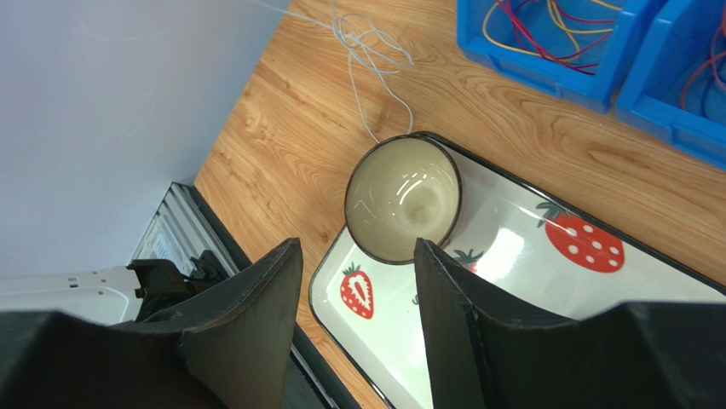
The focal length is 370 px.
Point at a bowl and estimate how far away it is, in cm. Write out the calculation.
Position in the image: (404, 185)
Opposite edges: (403, 136), (403, 263)
Apparent size = 263 − 136 = 127 px
Real size ≈ 12.7 cm
Depth = focal length × real size ÷ apparent size = 370 × 12.7 ÷ 127 = 37.0 cm
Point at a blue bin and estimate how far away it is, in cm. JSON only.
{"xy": [588, 89], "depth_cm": 29.4}
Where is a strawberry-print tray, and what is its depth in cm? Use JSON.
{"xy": [527, 242], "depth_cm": 34.6}
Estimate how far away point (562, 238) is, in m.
0.330
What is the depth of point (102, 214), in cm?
70.3
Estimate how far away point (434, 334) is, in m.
0.106
